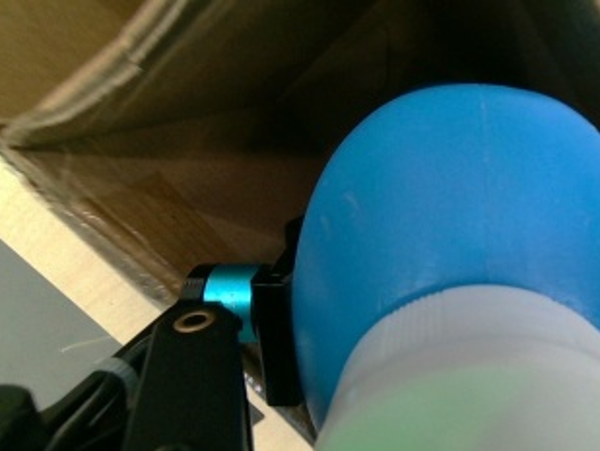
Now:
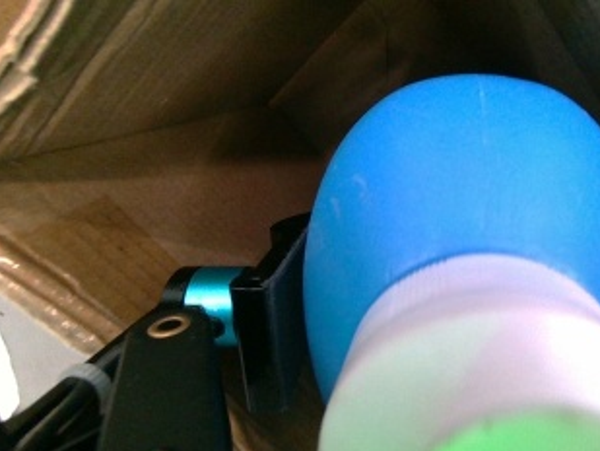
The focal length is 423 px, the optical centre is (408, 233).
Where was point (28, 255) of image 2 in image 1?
[109, 215]
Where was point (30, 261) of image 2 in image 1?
[111, 220]
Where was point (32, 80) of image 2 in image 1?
[137, 69]
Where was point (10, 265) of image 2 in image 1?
[97, 221]
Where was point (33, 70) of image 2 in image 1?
[141, 61]
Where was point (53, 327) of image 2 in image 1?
[130, 275]
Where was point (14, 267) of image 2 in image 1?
[100, 223]
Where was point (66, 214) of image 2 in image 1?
[131, 185]
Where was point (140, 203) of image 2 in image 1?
[183, 180]
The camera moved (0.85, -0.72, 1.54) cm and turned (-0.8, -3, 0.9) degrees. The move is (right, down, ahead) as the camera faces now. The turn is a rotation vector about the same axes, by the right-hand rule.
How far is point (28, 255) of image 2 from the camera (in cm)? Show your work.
In image 1: (109, 215)
Lens distortion: small
Corrected for the turn = (109, 215) rotated by (0.8, 3, -0.9) degrees = (141, 214)
Disparity in x = 141 − 28 = 113 px
Pixels from centre = 141 − 408 = -267 px
Depth = (focal length × move right − pixels from centre × move ahead) ÷ disparity = (423 × 0.85 − (-267) × 1.54) ÷ 113 = (359.55 − (-411.18)) ÷ 113 = 770.73 ÷ 113 = 6.8 cm
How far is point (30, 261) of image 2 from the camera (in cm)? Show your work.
In image 1: (111, 220)
Lens distortion: small
Corrected for the turn = (111, 220) rotated by (0.8, 3, -0.9) degrees = (143, 219)
Disparity in x = 143 − 30 = 113 px
Pixels from centre = 143 − 408 = -265 px
Depth = (focal length × move right − pixels from centre × move ahead) ÷ disparity = (423 × 0.85 − (-265) × 1.54) ÷ 113 = (359.55 − (-408.1)) ÷ 113 = 767.65 ÷ 113 = 6.8 cm
